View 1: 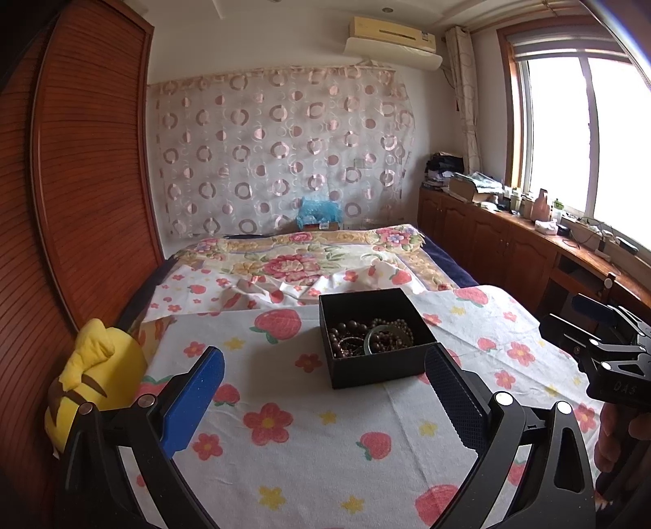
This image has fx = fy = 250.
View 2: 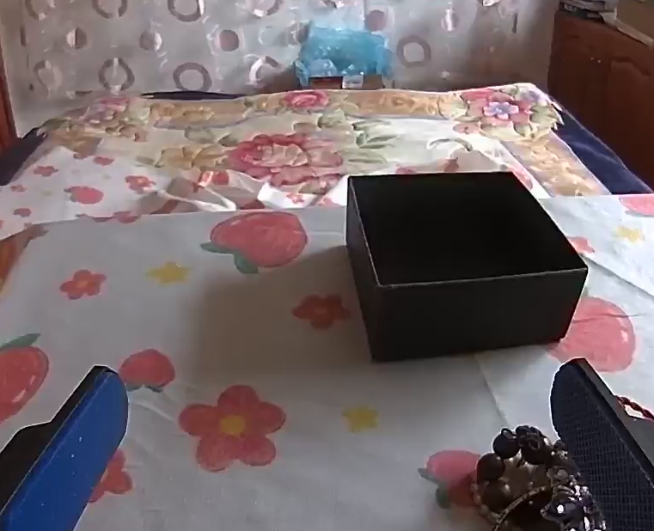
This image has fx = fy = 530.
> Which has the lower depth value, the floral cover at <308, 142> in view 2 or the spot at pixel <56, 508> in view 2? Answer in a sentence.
The spot at pixel <56, 508> in view 2 is nearer the lens.
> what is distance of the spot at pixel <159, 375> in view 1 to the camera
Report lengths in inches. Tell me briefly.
Roughly 11.0 inches from the viewpoint.
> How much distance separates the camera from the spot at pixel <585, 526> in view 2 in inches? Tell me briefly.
Maybe 7.0 inches.
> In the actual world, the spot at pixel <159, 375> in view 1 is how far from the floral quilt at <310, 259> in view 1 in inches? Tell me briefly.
Estimated: 39.8 inches.
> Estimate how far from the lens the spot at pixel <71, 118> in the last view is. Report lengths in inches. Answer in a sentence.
I'd estimate 49.1 inches.
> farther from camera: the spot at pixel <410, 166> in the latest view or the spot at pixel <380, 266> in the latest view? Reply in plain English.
The spot at pixel <410, 166> in the latest view, I'd say.
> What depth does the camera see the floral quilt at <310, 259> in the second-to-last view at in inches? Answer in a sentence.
The camera is 49.3 inches from the floral quilt at <310, 259> in the second-to-last view.
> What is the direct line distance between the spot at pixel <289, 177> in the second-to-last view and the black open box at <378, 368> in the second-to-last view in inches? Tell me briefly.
approx 78.3 inches
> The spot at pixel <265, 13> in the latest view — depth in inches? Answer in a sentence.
That's 76.8 inches.
